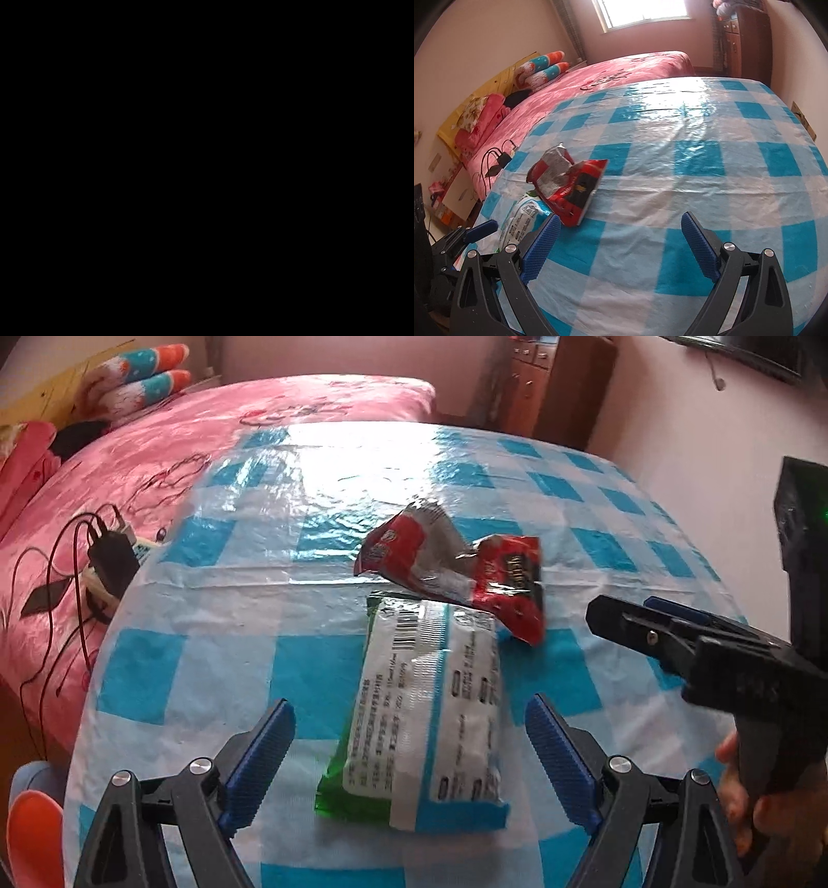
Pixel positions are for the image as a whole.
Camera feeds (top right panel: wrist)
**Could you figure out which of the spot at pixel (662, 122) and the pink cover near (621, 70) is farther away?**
Of the spot at pixel (662, 122) and the pink cover near (621, 70), the one farther from the camera is the pink cover near (621, 70).

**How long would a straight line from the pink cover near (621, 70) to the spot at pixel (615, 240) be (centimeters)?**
distance from the pink cover near (621, 70) to the spot at pixel (615, 240) is roughly 104.4 centimetres

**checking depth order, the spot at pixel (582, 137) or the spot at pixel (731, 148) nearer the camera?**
Of the spot at pixel (731, 148) and the spot at pixel (582, 137), the one nearer the lens is the spot at pixel (731, 148).

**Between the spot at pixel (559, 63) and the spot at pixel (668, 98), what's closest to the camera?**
In the comparison between the spot at pixel (559, 63) and the spot at pixel (668, 98), the closer to the camera is the spot at pixel (668, 98).

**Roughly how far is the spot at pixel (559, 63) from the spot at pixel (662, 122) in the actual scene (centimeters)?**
The estimated distance from the spot at pixel (662, 122) to the spot at pixel (559, 63) is 220.5 centimetres.

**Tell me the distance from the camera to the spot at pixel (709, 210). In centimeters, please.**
The camera is separated from the spot at pixel (709, 210) by 12.2 centimetres.

